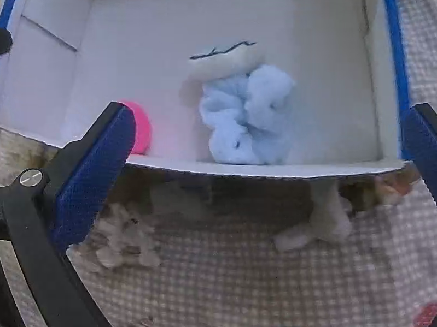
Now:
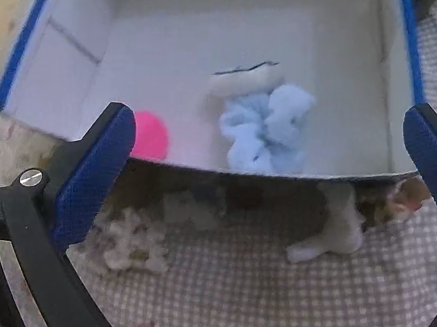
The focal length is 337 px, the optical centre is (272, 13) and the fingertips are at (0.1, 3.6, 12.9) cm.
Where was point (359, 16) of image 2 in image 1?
out of view
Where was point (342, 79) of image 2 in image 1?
[324, 55]
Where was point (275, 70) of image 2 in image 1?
[253, 50]
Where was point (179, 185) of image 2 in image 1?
[165, 177]
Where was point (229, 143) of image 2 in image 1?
[210, 131]
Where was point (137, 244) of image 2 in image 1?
[128, 239]
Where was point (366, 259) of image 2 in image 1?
[356, 247]
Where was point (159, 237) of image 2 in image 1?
[149, 230]
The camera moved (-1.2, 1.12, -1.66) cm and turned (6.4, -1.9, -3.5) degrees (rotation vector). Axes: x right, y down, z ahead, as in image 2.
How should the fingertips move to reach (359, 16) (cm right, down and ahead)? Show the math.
Match in image 1: out of view, so can't triangulate
Depth ≈ 32.7 cm
Right of the camera ≈ 8.7 cm
Down from the camera ≈ 0.3 cm
From the fingertips = (right, down, depth) - fingertips = (8.7, 0.3, 32.7) - (0.1, 3.6, 12.9) = (8.6, -3.3, 19.8) cm
Would closing now pinch that exact spot? no
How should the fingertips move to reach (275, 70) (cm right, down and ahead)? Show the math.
Match in image 1: (253, 50)
Lens distortion: small
With the camera's turn undone = (253, 50) rotated by (-6.4, 1.9, 3.5) degrees = (261, 88)
Parallax in y = 88 - 70 = 18 px
Pixels from centre = 88 - 13 = 75 px
Depth = (focal length · move down - pixels from centre · move ahead) / parallax = (337 · 1.12 - 75 · (-1.66)) / 18 = (377.44 - (-124.5)) / 18 = 501.94 / 18 = 27.9 cm
Right of the camera = (x - centre x) · depth / focal length = (275 - 272) · 27.9 / 337 = 0.2 cm
Down from the camera = (y - centre y) · depth / focal length = (70 - 13) · 27.9 / 337 = 4.7 cm
From the fingertips = (right, down, depth) - fingertips = (0.2, 4.7, 27.9) - (0.1, 3.6, 12.9) = (0.1, 1.1, 15.0) cm
Would closing now pinch that exact spot? no
